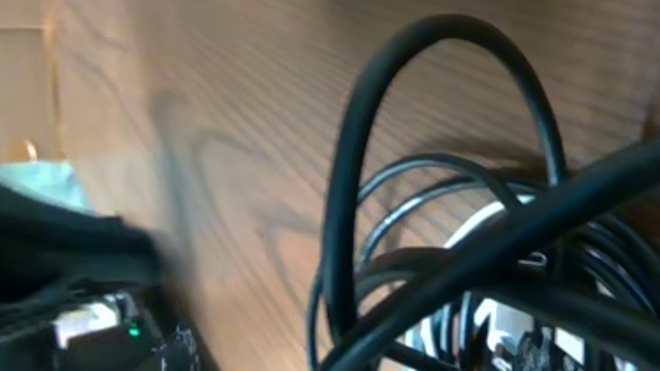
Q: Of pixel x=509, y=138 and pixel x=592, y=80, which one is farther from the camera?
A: Pixel x=509, y=138
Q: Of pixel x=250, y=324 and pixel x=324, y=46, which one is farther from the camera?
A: Pixel x=250, y=324
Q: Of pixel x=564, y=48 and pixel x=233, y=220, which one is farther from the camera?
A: Pixel x=233, y=220
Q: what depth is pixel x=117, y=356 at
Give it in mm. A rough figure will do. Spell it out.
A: Four hundred seventy-six millimetres
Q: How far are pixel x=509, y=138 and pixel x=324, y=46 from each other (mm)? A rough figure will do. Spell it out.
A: One hundred six millimetres
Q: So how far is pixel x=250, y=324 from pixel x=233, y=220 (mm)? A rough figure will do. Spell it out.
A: Sixty-seven millimetres
